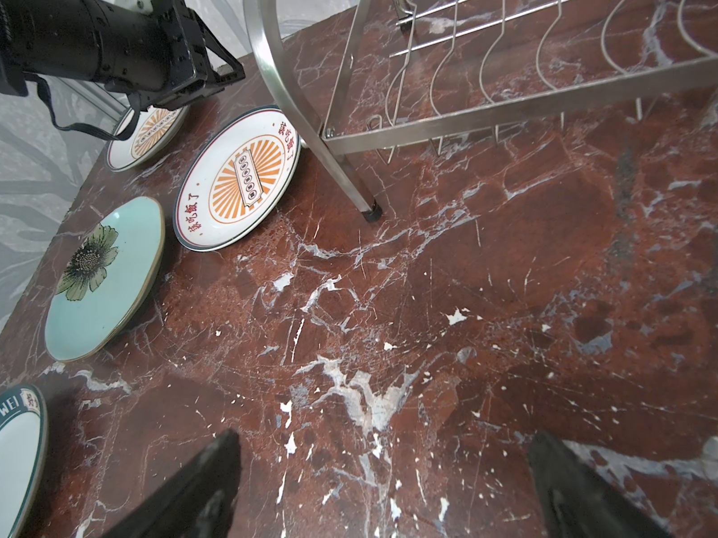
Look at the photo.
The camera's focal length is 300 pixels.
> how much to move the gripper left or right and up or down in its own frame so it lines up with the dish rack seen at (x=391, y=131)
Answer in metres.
right 0.003 m, up 0.077 m
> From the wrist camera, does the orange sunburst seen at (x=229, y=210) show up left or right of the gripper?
left
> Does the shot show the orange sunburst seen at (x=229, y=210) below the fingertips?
no
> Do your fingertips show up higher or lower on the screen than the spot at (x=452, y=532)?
higher
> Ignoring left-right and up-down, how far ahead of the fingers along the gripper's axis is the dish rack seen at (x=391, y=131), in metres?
0.119 m
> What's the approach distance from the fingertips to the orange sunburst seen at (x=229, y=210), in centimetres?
26.6 cm
